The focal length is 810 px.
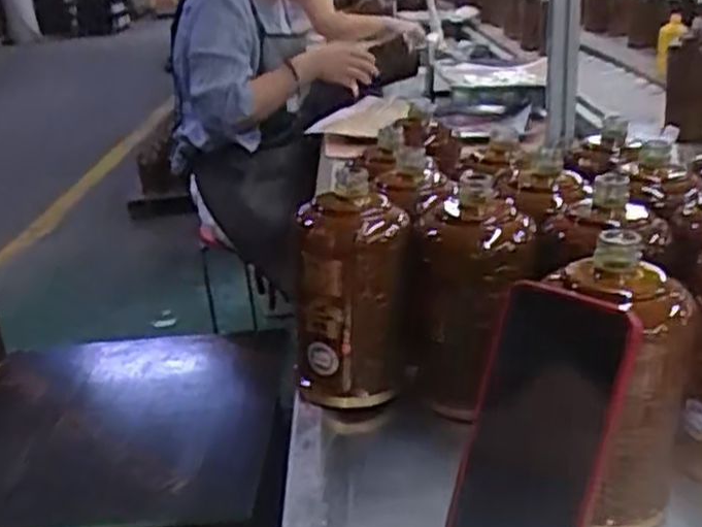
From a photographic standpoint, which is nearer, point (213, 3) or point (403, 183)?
point (403, 183)

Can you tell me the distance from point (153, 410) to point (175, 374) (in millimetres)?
87

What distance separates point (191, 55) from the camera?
158.6 centimetres

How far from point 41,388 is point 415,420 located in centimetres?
126.6

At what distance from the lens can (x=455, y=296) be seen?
0.590m

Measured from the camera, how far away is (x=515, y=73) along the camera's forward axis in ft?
5.480

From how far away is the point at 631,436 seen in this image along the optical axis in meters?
0.473

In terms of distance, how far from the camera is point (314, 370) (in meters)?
0.641

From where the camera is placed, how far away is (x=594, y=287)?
1.552 ft

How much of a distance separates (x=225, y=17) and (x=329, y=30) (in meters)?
0.839

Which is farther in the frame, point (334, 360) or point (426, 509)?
point (334, 360)

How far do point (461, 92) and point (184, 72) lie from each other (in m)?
0.563

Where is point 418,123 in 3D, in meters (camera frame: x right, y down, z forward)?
(0.077, -0.160, 0.929)

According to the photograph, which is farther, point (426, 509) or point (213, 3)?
point (213, 3)

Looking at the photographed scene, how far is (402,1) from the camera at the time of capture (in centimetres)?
247.2

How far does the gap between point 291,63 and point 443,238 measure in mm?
1064

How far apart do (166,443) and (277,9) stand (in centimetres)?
97.1

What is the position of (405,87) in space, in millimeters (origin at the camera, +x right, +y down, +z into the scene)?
(128, -411, 1900)

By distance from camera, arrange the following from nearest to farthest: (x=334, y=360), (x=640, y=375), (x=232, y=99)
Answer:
1. (x=640, y=375)
2. (x=334, y=360)
3. (x=232, y=99)

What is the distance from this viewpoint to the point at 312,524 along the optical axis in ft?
1.659

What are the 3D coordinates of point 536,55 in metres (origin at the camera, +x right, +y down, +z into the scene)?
(0.443, -0.497, 1.945)

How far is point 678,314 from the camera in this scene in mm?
460

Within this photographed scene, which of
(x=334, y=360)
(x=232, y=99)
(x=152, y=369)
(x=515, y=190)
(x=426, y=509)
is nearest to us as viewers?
(x=426, y=509)
